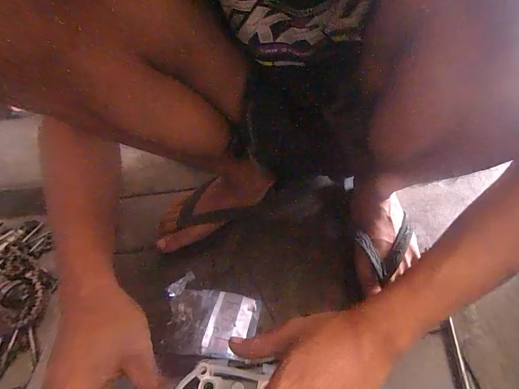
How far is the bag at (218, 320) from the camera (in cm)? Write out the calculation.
Edge pixels: (167, 325), (257, 324)
Physical size ≈ 11.4 cm
Size in pixels = sqrt((257 - 167)^2 + (325 - 324)^2) = 90 px
Focal length ≈ 280 px
Distance = focal length * physical size / size in pixels = 280 * 11.4 / 90 = 35.5 cm
